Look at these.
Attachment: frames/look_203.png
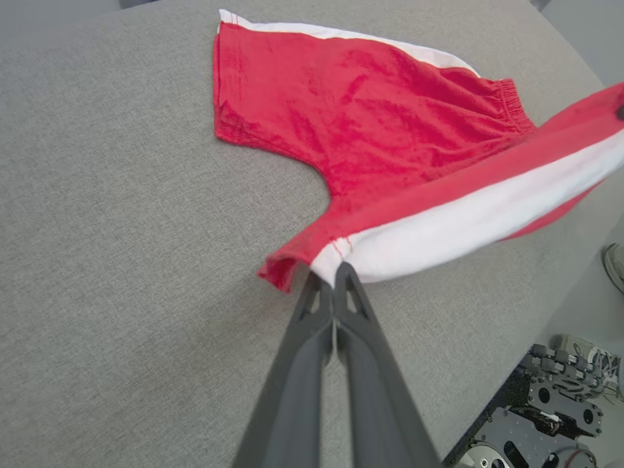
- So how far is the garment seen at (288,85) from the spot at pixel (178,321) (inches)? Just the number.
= 8.6
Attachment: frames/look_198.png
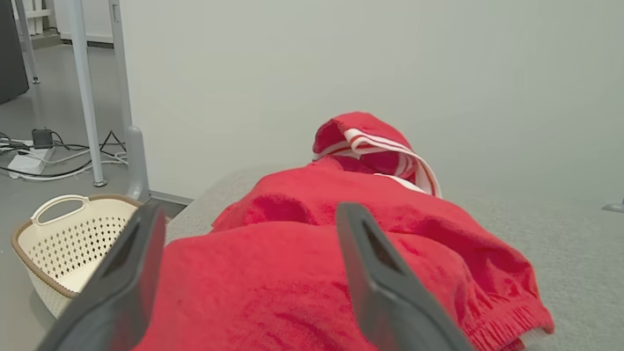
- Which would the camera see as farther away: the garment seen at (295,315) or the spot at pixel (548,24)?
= spot at pixel (548,24)
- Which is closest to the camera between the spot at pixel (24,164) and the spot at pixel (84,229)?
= spot at pixel (84,229)
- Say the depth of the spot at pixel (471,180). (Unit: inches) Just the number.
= 32.1
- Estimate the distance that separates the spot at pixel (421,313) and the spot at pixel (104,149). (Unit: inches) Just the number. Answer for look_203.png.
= 10.9
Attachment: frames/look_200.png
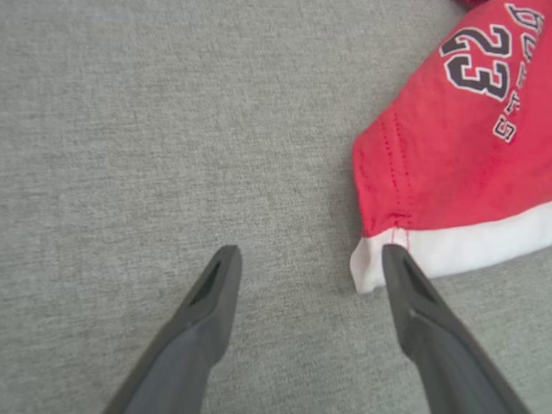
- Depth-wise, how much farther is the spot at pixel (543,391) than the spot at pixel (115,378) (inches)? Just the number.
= 0.9
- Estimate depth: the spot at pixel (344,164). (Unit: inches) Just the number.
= 5.7
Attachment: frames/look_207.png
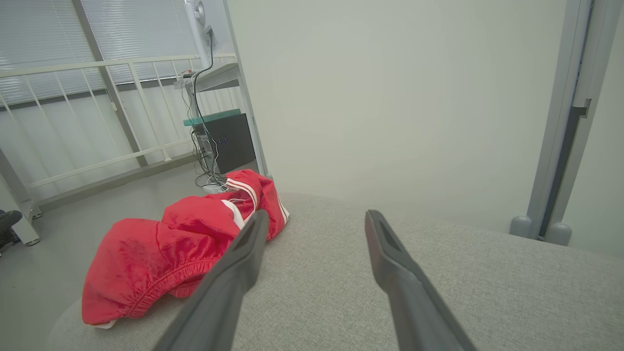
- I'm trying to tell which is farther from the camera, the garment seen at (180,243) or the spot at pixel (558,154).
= spot at pixel (558,154)
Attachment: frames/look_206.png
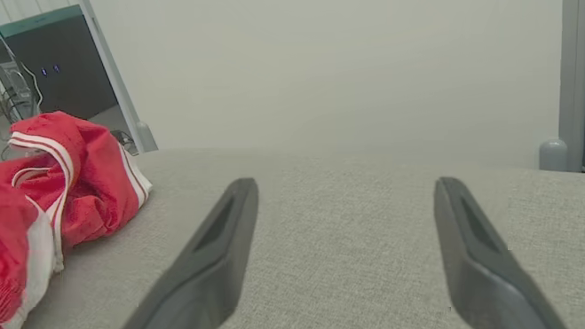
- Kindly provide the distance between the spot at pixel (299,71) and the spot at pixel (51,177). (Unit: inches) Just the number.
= 19.9
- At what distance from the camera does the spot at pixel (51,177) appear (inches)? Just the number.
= 15.1
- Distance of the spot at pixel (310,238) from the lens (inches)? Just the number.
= 12.6
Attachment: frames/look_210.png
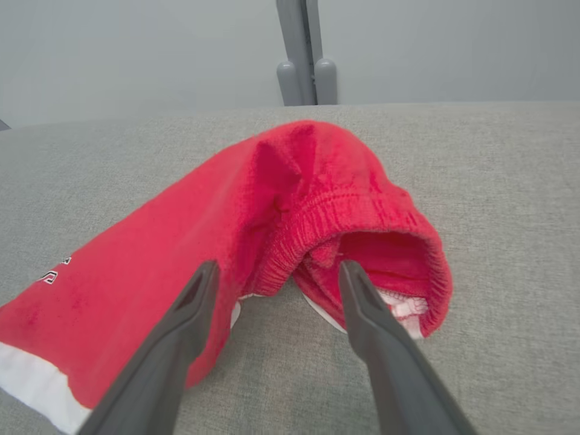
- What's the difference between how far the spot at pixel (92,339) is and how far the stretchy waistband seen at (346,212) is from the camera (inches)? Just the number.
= 1.7
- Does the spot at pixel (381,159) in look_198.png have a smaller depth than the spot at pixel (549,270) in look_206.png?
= No
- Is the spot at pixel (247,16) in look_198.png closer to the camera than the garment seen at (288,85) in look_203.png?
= No
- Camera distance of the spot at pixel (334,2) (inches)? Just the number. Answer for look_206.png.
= 27.4
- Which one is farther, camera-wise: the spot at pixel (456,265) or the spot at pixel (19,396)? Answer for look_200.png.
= spot at pixel (456,265)
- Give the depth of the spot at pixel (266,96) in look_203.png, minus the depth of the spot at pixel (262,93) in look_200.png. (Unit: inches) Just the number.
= 5.3
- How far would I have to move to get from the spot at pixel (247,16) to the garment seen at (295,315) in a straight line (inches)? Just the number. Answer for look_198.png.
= 28.7
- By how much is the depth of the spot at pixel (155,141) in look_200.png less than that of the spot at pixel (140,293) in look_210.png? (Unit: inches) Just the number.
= 1.0
